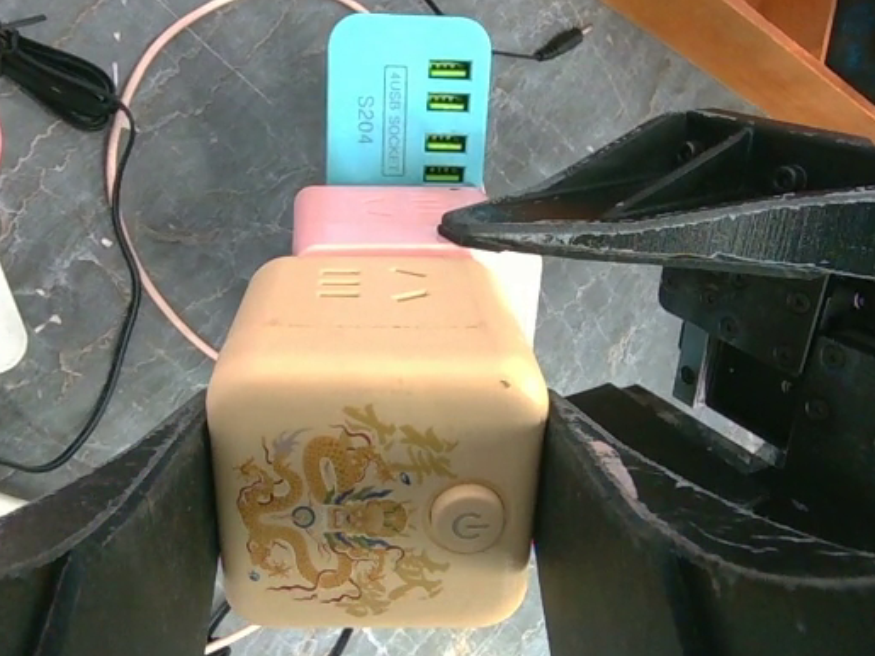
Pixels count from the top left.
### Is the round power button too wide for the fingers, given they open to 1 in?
no

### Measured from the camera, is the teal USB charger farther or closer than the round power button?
farther

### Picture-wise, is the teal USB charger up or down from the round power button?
up

